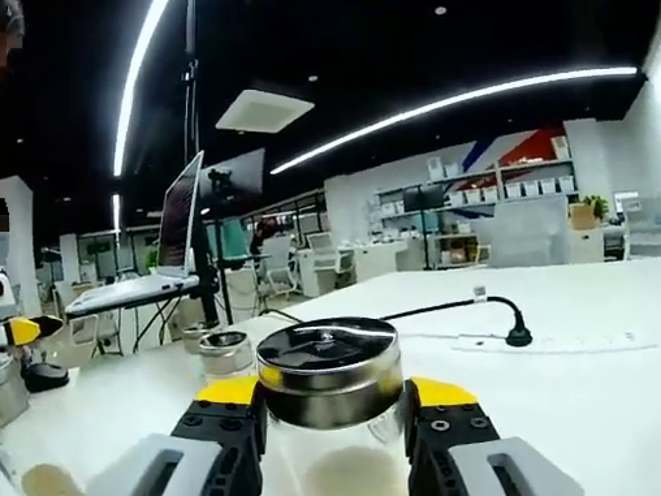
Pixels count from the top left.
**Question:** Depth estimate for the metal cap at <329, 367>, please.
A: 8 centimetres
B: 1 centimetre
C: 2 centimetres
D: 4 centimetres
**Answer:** A

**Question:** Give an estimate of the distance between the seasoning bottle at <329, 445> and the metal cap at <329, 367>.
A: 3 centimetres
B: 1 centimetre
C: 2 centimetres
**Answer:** A

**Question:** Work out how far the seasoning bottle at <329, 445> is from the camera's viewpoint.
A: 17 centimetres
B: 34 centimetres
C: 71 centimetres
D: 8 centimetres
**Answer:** D

